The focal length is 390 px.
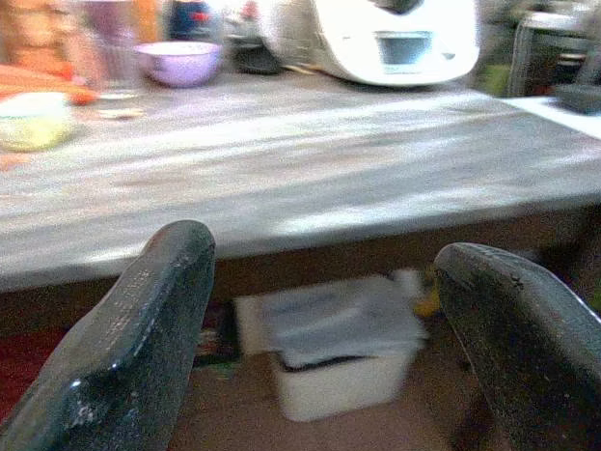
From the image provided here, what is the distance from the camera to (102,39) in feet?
1.607

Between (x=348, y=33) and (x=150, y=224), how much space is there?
515 millimetres

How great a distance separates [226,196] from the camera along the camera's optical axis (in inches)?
14.30

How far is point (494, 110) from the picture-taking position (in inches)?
23.24

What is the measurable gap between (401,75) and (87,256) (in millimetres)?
577

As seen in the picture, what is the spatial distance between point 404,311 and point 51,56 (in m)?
0.856

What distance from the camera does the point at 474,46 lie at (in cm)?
69.7

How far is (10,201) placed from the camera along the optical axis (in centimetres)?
35.6

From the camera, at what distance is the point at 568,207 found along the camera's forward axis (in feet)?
1.194

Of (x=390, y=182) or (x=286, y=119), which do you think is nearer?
(x=390, y=182)

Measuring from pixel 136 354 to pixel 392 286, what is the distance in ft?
2.993

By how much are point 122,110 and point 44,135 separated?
0.416ft

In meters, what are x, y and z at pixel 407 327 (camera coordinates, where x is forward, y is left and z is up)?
(0.836, -0.230, -0.219)

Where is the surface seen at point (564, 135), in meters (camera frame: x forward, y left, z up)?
(0.493, -0.339, 0.115)

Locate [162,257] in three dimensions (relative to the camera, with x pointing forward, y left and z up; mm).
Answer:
(79, 27, -6)

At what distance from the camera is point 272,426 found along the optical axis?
902 millimetres

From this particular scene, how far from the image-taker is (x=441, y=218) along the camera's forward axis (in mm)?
333

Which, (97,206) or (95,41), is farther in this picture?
(95,41)

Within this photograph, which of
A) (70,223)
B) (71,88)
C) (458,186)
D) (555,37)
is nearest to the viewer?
(70,223)

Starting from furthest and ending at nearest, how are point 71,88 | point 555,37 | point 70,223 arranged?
point 555,37
point 71,88
point 70,223

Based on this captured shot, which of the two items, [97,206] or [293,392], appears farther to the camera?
[293,392]

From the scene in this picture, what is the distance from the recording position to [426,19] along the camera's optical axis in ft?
2.262

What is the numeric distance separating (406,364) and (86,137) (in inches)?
29.61
